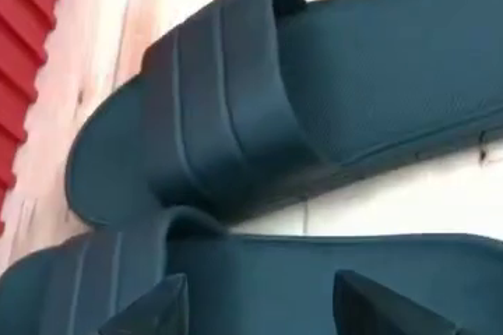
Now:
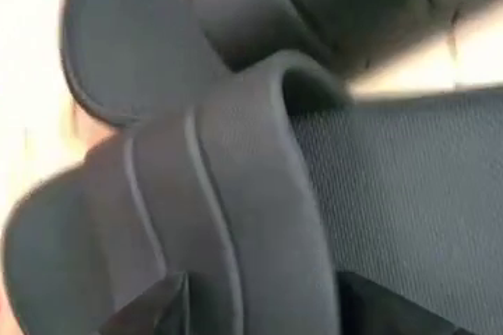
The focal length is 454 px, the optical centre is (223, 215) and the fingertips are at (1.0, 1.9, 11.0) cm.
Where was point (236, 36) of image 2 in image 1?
[165, 188]
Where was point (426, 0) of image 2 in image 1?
[271, 187]
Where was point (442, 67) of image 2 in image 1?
[297, 224]
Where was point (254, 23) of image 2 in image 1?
[173, 183]
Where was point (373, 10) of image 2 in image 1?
[240, 187]
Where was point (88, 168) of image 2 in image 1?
[60, 252]
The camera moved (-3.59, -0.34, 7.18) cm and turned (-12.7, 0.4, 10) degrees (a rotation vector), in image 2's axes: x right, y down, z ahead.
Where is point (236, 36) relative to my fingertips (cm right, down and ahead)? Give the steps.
Match in image 1: (165, 188)
Lens distortion: small
With the camera's turn undone = (165, 188) rotated by (12.7, -0.4, -10) degrees = (147, 96)
Parallax in x = 147 - 236 = -89 px
Pixels from centre = 147 - 223 = -76 px
Depth = (focal length · move right - pixels from centre · move ahead) / parallax = (454 · (-3.59) - (-76) · 7.18) / (-89) = (-1629.86 - (-545.68)) / (-89) = -1084.18 / (-89) = 12.2 cm
Right of the camera = (x - centre x) · depth / focal length = (236 - 223) · 12.2 / 454 = 0.3 cm
Down from the camera = (y - centre y) · depth / focal length = (36 - 215) · 12.2 / 454 = -4.8 cm
From the fingertips = (right, down, depth) - fingertips = (0.3, -4.8, 12.2) - (1.0, 1.9, 11.0) = (-0.7, -6.7, 1.2) cm
Would the fingertips close on that exact spot? no
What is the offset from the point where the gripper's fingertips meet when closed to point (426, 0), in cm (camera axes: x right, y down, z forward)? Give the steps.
Match in image 1: (271, 187)
Lens distortion: small
With the camera's turn undone = (271, 187) rotated by (12.7, -0.4, -10) degrees = (255, 75)
Parallax in x = 255 - 426 = -171 px
Pixels from centre = 255 - 223 = 32 px
Depth = (focal length · move right - pixels from centre · move ahead) / parallax = (454 · (-3.59) - 32 · 7.18) / (-171) = (-1629.86 - 229.76) / (-171) = -1859.62 / (-171) = 10.9 cm
Right of the camera = (x - centre x) · depth / focal length = (426 - 223) · 10.9 / 454 = 4.9 cm
Down from the camera = (y - centre y) · depth / focal length = (0 - 215) · 10.9 / 454 = -5.2 cm
From the fingertips = (right, down, depth) - fingertips = (4.9, -5.2, 10.9) - (1.0, 1.9, 11.0) = (3.9, -7.1, -0.1) cm
Would the fingertips close on that exact spot? no
